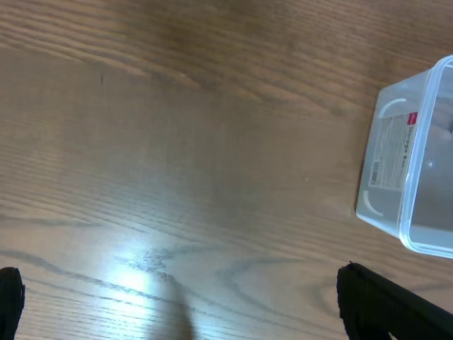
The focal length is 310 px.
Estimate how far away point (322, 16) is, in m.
0.37
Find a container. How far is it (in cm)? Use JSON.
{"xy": [426, 185], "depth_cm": 38.6}
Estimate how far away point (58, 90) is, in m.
0.36
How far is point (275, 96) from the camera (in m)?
0.37
